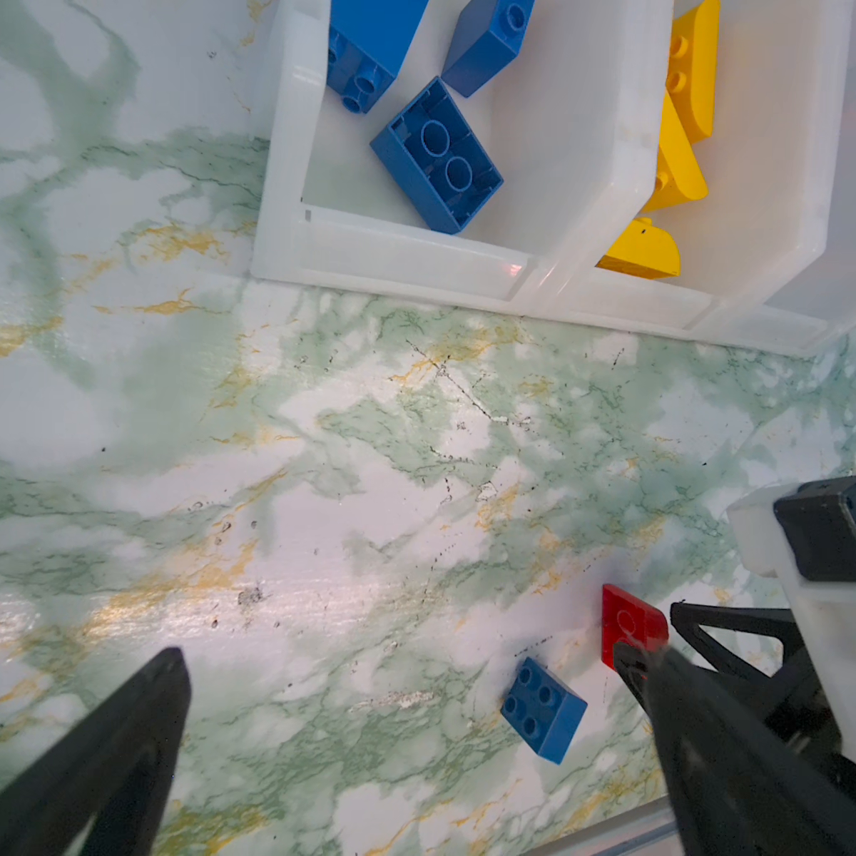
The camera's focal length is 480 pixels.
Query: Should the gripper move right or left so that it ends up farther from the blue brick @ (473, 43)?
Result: left
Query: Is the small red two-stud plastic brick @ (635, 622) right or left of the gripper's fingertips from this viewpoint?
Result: right
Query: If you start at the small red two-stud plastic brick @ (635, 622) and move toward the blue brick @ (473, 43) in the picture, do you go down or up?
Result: up
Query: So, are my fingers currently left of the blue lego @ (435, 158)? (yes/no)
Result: yes
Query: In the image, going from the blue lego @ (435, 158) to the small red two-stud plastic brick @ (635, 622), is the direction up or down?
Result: down
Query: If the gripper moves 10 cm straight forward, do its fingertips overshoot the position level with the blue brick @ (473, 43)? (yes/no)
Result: no
